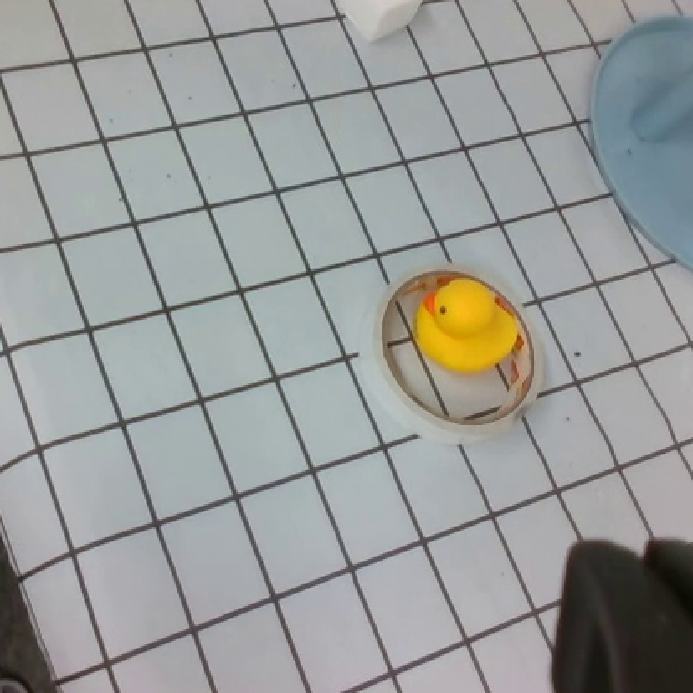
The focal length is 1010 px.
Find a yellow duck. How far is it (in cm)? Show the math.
Location: (464, 330)
Endpoints: (428, 294), (497, 362)
Size in the image = sqrt((497 - 428)^2 + (362 - 294)^2) = 97 px
Real size ≈ 4.8 cm
Depth = focal length * real size / size in the image = 1010 * 4.8 / 97 = 50.0 cm
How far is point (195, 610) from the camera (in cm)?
43.3
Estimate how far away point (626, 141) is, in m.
0.584
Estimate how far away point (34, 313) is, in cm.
46.2
